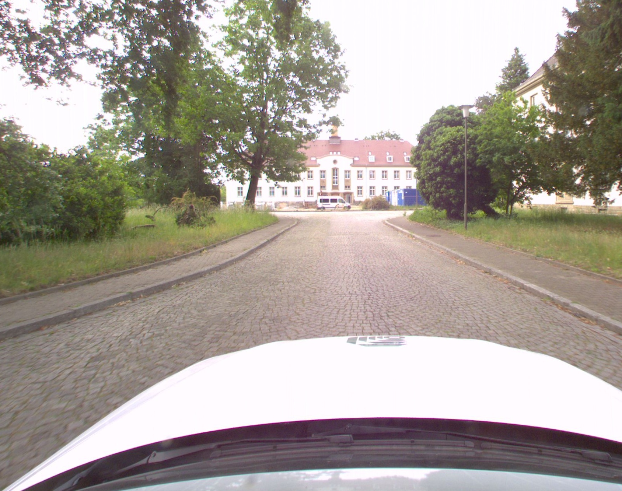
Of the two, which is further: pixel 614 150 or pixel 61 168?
pixel 61 168

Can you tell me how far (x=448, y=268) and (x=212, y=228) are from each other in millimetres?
10302

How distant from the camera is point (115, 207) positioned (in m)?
14.8

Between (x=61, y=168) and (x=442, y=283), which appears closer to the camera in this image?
(x=442, y=283)

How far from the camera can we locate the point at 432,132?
61.6ft

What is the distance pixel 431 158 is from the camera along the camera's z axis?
17.4 m

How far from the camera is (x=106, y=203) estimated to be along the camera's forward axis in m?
14.2

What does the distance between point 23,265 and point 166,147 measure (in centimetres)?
2855

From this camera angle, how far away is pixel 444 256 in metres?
9.94

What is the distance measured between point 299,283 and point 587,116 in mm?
11819

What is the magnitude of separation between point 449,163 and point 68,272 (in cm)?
1496

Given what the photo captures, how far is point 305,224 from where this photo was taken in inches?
986

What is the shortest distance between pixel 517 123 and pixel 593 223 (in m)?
6.00

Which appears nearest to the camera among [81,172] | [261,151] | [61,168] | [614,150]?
[614,150]

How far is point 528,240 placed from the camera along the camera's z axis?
1013 cm

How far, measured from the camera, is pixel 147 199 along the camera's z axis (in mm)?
33045

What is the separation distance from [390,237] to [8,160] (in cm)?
1174

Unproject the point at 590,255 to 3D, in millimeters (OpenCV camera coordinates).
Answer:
(6434, 275, 7362)

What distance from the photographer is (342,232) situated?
17323 millimetres

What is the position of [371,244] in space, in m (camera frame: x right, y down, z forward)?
(2.19, -0.04, 12.49)

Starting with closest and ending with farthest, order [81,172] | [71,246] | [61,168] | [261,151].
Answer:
[71,246] → [61,168] → [81,172] → [261,151]

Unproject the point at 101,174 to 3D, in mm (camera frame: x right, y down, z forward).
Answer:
(-7927, -2804, 15250)
